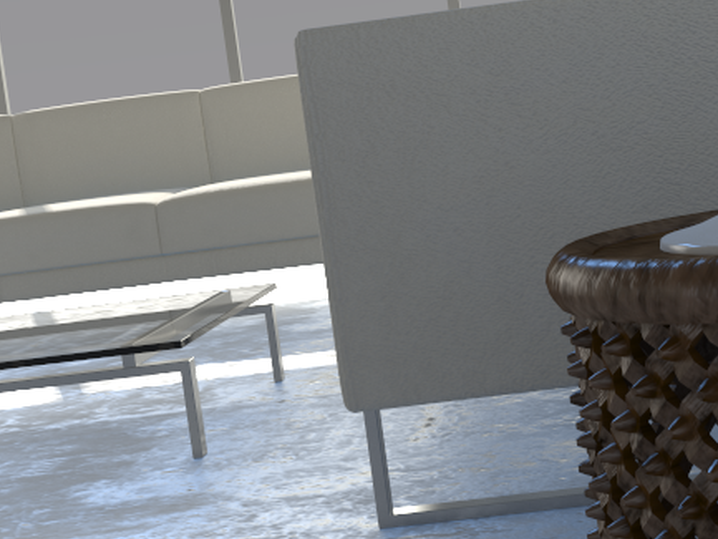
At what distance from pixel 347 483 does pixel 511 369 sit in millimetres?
435

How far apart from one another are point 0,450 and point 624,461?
1761mm

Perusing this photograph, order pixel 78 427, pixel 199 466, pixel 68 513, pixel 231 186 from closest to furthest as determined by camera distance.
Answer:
pixel 68 513
pixel 199 466
pixel 78 427
pixel 231 186

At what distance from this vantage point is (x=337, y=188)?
5.47 feet

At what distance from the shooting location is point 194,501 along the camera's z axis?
204 centimetres

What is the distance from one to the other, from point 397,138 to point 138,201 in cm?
222

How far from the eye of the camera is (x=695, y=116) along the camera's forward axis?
1601 mm

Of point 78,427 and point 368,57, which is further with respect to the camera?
point 78,427

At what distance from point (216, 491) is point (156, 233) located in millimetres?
1769

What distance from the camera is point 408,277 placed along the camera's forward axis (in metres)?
1.67

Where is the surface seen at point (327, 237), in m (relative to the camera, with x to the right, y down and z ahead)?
(-0.03, -0.04, 1.68)

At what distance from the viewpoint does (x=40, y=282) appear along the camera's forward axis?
3838 millimetres

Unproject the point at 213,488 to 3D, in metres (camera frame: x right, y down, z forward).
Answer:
(-0.20, 0.31, 2.10)

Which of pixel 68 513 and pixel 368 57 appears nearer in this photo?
pixel 368 57

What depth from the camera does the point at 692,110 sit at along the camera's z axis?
1600 mm

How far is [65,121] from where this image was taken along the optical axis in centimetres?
439

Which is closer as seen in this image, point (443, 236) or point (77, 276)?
point (443, 236)

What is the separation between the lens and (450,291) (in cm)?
166

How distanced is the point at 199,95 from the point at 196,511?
251 cm

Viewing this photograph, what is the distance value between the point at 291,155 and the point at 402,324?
268cm

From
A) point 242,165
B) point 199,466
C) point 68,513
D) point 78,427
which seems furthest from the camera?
point 242,165

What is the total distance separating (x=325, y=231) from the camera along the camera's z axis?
1675mm

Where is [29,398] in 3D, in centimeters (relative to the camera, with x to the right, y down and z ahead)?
(-69, 27, 319)
